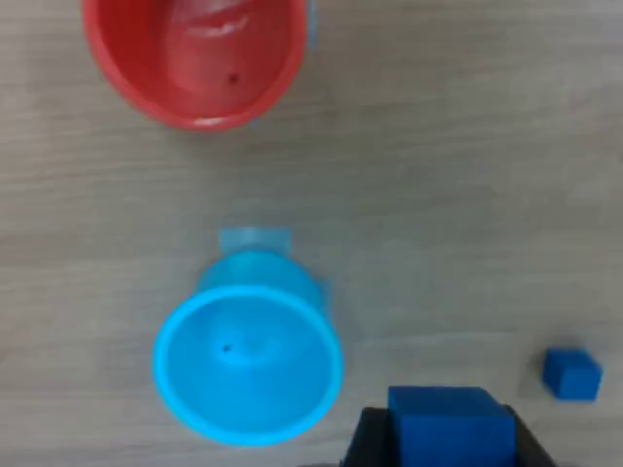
- Which one's nearer, point (158, 417) or point (493, 138)?
= point (493, 138)
- the camera and point (118, 305) less than 70cm apart?
= yes
- Please compute the straight-line distance between point (443, 279) and point (118, 305). Measure in cm. No need to be exact. Digits only.
= 21
- Tell me how far into the scene point (223, 179) sits, measured from the camera. Measure in cm. No need to be exact. Digits only.
= 36
- depth of point (488, 144)
Measure in cm. No need to be exact. Digits only.
= 35
